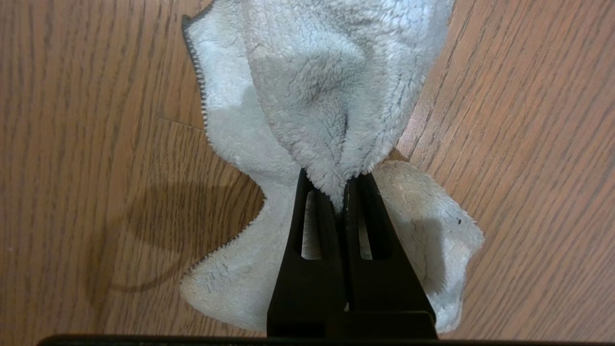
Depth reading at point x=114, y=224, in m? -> approx. 0.219 meters
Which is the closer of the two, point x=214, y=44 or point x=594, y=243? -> point x=214, y=44
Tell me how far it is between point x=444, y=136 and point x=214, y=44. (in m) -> approx. 0.146 meters
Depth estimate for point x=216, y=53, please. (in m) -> approx. 0.159 meters
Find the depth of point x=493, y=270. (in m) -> approx. 0.220 meters
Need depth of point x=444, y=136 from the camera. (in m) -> approx. 0.195 meters
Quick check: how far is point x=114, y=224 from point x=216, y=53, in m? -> approx. 0.147 meters
